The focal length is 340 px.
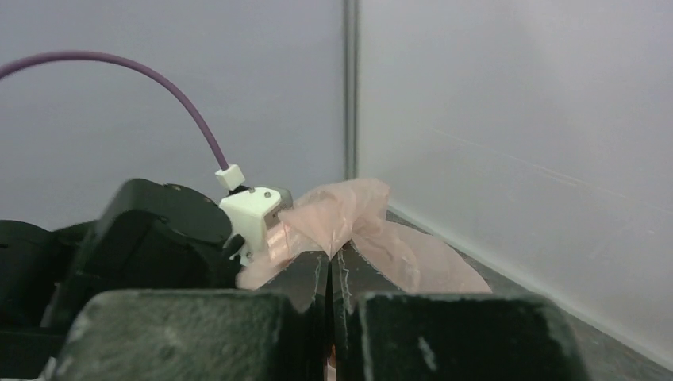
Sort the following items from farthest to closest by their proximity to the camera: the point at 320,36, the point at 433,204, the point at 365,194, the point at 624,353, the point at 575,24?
the point at 433,204, the point at 320,36, the point at 624,353, the point at 575,24, the point at 365,194

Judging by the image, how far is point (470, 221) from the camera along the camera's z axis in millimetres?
738

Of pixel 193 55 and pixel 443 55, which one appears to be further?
pixel 443 55

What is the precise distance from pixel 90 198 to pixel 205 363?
0.636 m

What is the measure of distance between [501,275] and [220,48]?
0.686 meters

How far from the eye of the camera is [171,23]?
51.8cm

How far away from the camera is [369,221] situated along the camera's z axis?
13.1 cm

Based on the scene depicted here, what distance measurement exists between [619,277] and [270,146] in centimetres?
68.0

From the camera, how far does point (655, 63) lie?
0.432 meters

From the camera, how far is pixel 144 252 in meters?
0.194

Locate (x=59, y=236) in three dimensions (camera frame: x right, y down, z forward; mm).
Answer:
(-184, 30, 226)

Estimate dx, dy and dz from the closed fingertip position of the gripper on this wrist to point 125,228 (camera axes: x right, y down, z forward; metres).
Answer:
(-0.112, 0.003, 0.035)

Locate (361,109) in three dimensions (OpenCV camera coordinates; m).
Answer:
(0.066, -0.203, 0.846)

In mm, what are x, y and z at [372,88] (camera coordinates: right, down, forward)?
(87, -238, 790)

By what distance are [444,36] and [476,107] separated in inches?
5.57

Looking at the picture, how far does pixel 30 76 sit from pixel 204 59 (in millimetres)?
232

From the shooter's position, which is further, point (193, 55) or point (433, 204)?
point (433, 204)

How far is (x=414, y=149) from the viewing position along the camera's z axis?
773 millimetres

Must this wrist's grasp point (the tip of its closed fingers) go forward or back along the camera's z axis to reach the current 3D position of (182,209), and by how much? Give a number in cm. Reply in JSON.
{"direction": "forward", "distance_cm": 6.0}

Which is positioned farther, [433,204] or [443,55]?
[433,204]

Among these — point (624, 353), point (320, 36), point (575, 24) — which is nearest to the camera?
point (575, 24)

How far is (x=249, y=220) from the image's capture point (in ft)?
0.932

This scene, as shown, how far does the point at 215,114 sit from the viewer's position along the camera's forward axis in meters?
0.628

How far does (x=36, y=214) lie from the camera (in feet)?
1.643

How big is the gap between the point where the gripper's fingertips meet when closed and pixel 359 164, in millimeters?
791

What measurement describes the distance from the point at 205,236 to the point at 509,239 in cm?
64.6

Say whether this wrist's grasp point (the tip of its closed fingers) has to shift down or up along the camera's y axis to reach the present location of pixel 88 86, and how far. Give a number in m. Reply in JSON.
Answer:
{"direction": "up", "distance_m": 0.166}
